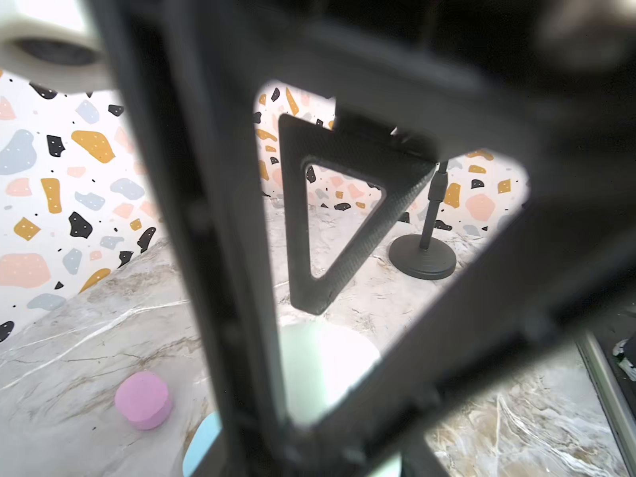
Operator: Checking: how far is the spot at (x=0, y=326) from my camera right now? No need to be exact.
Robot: I'd say 15 inches.
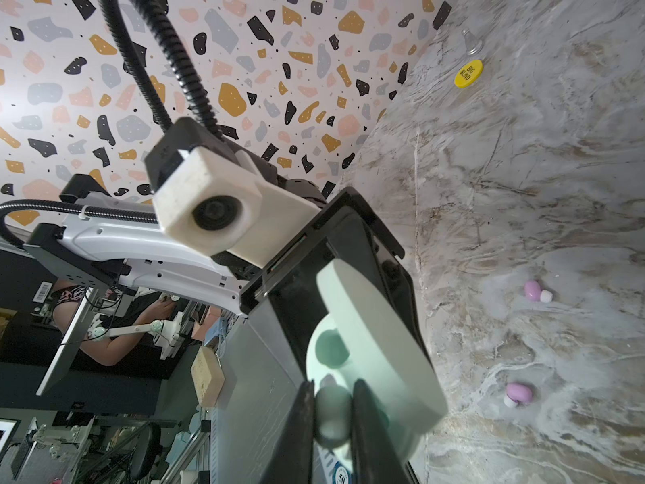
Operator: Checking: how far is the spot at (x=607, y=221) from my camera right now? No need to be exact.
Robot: I'd say 10 inches.
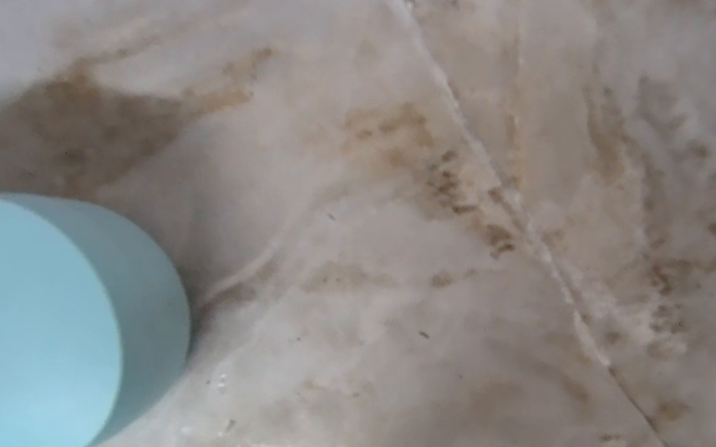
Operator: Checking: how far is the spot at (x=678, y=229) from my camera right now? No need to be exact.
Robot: I'd say 3 inches.
